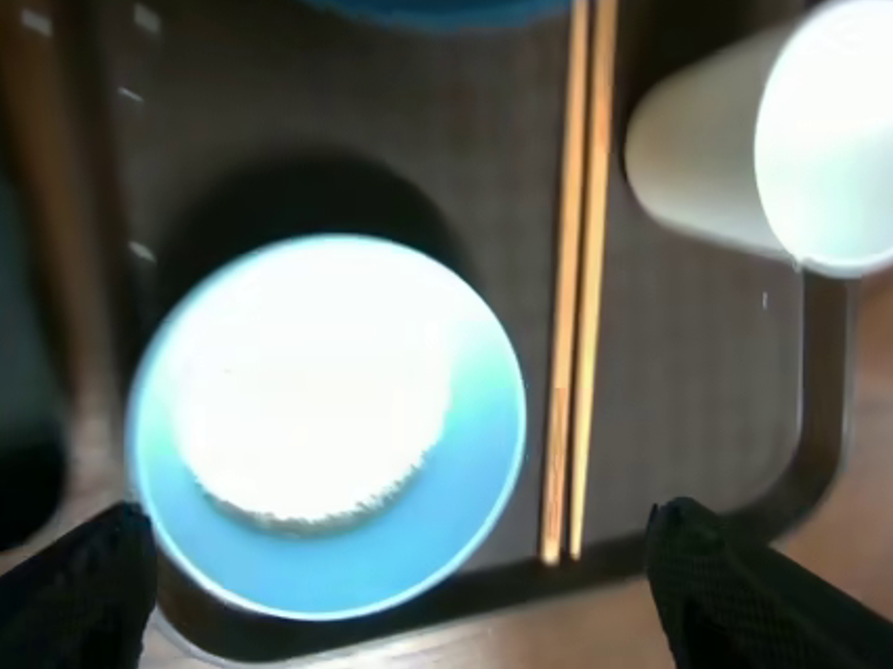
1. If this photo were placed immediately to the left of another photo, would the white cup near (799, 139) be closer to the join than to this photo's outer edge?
Yes.
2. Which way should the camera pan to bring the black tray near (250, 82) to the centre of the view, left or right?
Left.
